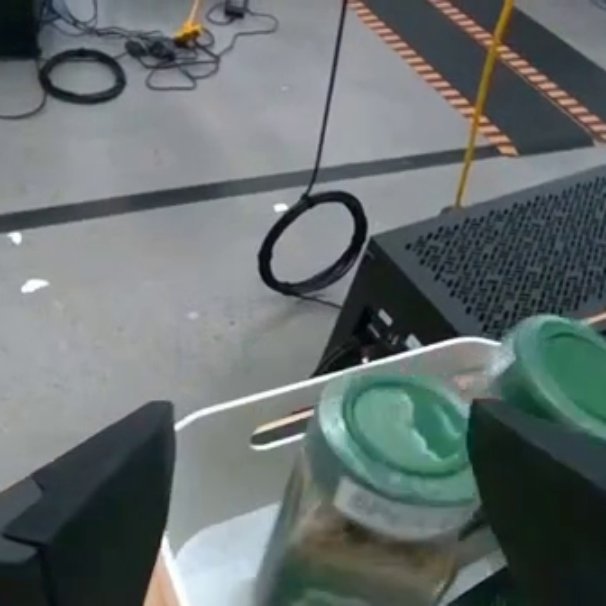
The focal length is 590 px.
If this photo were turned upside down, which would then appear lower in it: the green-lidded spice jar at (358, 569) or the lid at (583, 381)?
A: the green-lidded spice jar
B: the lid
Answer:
B: the lid
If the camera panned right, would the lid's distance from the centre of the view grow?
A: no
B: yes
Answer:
A: no
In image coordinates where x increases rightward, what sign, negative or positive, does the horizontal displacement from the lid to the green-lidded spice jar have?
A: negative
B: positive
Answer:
A: negative
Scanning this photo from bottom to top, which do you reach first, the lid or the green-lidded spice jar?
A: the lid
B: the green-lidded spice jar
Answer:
B: the green-lidded spice jar
